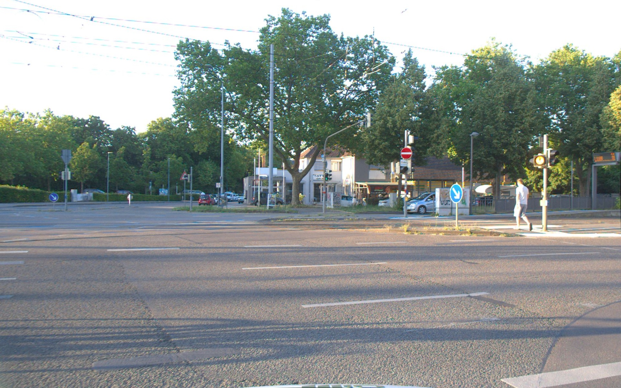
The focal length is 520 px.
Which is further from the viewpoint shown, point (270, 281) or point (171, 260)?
point (171, 260)

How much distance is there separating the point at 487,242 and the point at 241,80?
34.1 metres

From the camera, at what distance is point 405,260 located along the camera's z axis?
9.76 meters

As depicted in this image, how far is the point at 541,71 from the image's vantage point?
5441 centimetres

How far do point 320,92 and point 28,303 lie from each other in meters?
40.7

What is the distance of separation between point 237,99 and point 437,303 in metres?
37.7

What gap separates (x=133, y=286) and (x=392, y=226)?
36.0ft

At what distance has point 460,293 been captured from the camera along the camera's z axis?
6.89 m

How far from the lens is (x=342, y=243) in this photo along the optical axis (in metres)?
12.2

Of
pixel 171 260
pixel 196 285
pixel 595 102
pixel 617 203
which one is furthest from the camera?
pixel 595 102

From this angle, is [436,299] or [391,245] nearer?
[436,299]

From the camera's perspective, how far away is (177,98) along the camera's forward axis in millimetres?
46345

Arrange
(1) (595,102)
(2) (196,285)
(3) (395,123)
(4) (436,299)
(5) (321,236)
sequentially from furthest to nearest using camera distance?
(1) (595,102) > (3) (395,123) > (5) (321,236) > (2) (196,285) > (4) (436,299)

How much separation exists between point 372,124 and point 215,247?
3103cm

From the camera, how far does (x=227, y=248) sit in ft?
35.2

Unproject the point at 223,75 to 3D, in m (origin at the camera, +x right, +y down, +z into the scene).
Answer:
(-7.61, -9.15, 43.30)

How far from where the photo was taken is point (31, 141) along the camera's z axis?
248ft

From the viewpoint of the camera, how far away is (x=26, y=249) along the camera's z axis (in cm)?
1002

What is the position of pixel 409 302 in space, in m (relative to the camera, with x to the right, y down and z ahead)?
(1.15, 1.31, 6.43)

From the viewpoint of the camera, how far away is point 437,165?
2849 inches

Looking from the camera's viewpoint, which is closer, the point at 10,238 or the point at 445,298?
the point at 445,298

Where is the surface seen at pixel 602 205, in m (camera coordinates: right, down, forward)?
(17.06, 0.80, 31.04)

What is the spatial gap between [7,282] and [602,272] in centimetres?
912
